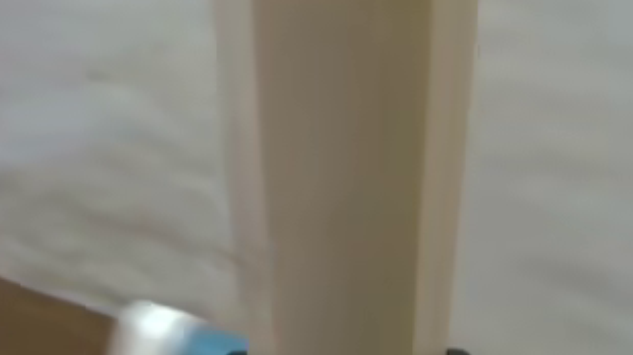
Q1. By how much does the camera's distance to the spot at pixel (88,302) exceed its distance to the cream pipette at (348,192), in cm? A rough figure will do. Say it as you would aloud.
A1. Sixty-four centimetres.

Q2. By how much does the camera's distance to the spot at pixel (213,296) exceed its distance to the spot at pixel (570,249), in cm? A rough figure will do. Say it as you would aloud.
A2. Sixteen centimetres.

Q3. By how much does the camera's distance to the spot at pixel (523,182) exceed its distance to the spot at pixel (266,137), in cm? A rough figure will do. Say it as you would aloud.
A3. Forty centimetres.

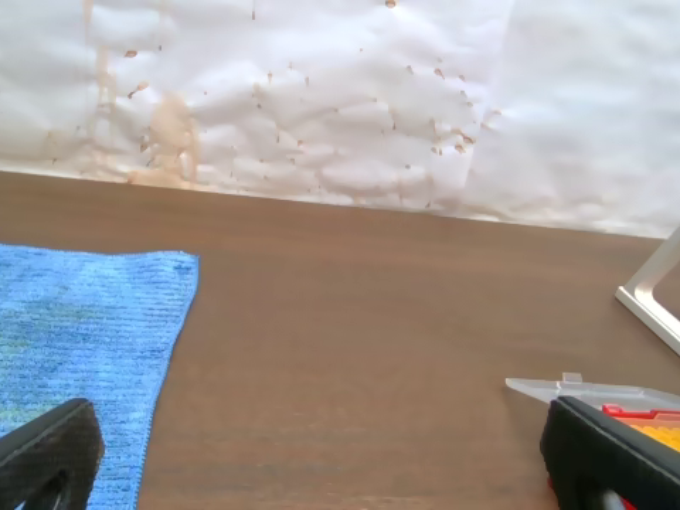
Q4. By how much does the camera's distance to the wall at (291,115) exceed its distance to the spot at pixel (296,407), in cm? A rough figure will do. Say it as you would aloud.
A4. Twenty-six centimetres.

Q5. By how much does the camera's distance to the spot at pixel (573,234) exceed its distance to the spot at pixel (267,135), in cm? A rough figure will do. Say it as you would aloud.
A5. Nine centimetres.

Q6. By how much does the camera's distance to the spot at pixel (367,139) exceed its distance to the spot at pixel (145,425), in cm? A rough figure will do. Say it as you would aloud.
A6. Thirty-two centimetres.

